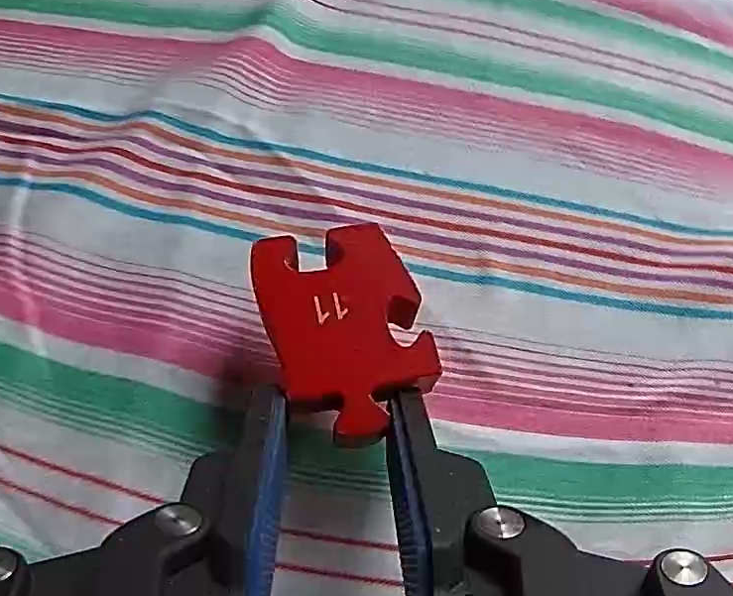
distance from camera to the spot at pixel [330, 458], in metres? 0.133
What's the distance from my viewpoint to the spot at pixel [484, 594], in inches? 2.9
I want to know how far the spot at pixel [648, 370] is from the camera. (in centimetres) 15.2
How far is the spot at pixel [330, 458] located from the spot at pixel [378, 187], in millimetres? 76
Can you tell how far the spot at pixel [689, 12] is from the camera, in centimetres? 22.6
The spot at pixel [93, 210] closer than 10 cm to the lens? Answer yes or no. no
